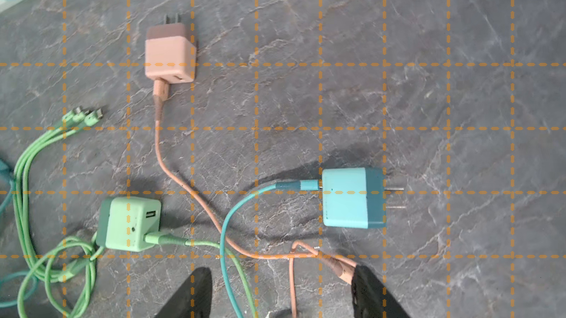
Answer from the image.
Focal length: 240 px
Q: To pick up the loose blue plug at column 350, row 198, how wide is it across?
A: Roughly 45 millimetres.
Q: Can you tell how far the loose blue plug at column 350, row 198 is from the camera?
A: Roughly 175 millimetres.
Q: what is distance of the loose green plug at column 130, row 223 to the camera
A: The loose green plug at column 130, row 223 sits about 205 millimetres away.
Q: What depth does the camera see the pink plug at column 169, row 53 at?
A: I'd estimate 218 millimetres.
